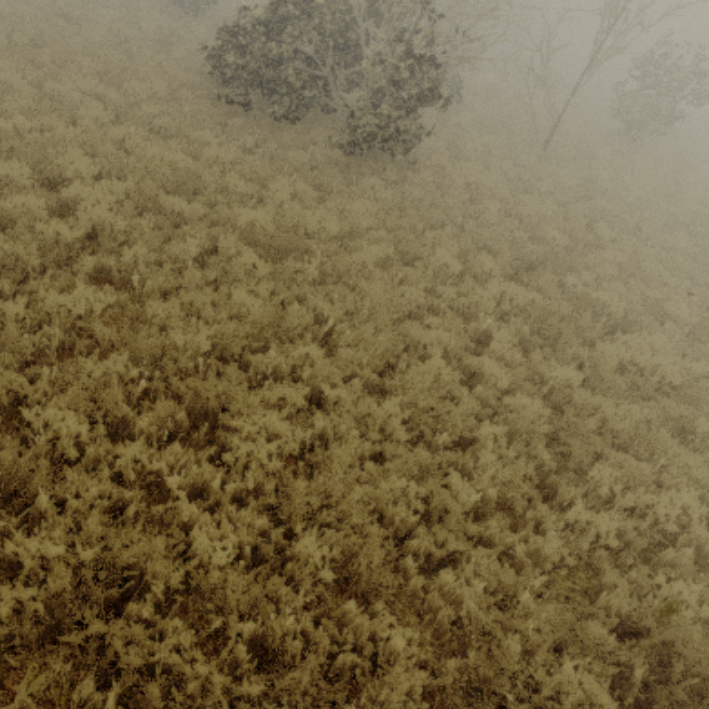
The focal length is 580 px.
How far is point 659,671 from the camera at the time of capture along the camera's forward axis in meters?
5.95

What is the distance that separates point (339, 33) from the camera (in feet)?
45.0

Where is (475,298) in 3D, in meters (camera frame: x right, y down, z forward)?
(1.92, -0.98, 9.82)

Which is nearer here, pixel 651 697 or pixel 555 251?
pixel 651 697

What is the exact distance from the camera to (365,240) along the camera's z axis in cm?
1057

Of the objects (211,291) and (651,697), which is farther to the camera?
(211,291)

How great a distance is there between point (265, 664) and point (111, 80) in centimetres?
1355

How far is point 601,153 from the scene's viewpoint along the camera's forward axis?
885 inches

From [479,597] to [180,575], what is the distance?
275 cm

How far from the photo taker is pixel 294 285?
841 centimetres

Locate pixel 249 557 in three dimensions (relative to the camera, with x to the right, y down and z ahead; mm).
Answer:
(-933, 1704, 5196)

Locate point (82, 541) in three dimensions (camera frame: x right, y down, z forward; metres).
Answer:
(-2.12, 1.43, 4.48)

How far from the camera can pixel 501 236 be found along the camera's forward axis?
1256cm

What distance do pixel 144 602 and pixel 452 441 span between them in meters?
4.16

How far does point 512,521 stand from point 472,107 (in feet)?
66.6

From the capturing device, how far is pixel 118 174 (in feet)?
31.4

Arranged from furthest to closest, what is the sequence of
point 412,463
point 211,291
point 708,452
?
point 708,452 → point 211,291 → point 412,463

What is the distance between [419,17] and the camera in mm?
11833

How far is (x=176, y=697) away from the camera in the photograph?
4.14 metres

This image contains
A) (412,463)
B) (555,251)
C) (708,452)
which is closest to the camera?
(412,463)

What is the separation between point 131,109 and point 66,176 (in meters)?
3.54

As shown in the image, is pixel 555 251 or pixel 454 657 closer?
pixel 454 657

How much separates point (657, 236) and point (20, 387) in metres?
16.4
